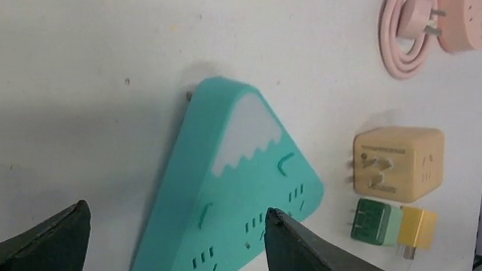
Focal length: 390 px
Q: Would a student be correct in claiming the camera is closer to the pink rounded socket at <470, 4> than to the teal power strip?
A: no
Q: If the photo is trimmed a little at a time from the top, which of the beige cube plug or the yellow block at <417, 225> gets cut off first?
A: the beige cube plug
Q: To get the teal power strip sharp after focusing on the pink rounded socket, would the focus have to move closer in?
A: yes
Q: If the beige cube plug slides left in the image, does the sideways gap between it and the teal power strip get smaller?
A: yes
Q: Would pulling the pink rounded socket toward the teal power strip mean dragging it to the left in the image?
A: yes
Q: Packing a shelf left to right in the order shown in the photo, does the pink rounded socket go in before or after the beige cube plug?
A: after
